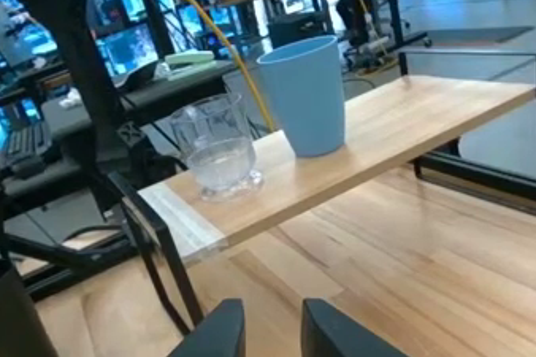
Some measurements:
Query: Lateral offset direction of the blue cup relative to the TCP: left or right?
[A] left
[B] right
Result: [B]
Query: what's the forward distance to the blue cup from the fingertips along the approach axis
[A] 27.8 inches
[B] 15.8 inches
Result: [B]
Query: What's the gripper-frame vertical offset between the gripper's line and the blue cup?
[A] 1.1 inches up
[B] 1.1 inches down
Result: [A]
